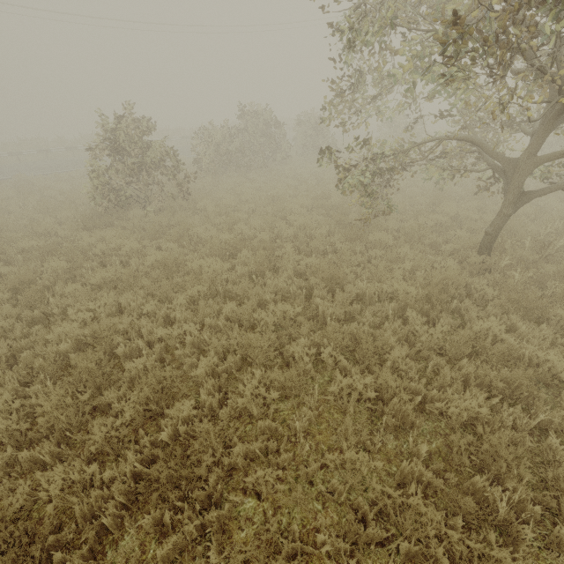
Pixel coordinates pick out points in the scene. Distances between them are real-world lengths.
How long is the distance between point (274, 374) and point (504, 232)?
756 cm

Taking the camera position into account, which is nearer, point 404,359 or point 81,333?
point 404,359

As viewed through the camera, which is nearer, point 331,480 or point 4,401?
point 331,480

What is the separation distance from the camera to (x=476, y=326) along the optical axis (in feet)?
15.6

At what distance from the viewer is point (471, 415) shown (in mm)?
3502

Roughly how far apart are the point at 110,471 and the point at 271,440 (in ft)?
6.17

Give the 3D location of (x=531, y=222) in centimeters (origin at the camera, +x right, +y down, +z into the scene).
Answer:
(800, -191, 903)

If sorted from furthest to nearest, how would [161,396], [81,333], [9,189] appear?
1. [9,189]
2. [81,333]
3. [161,396]

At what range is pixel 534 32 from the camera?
10.5 feet

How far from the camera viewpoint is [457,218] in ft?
32.0

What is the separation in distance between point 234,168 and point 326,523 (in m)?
16.1

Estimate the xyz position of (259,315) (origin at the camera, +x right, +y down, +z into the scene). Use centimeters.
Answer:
(-45, 66, 563)

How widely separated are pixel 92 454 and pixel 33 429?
1271mm

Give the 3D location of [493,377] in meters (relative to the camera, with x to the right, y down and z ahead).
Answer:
(2.94, 1.33, 3.92)

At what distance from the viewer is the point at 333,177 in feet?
48.3

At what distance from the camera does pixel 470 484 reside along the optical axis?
10.0ft

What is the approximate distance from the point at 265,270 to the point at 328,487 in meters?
4.72

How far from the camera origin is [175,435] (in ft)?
12.5

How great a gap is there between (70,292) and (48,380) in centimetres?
272

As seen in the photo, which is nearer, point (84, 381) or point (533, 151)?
point (84, 381)

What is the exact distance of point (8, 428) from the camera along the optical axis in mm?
3963

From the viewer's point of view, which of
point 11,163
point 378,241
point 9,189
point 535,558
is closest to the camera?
point 535,558
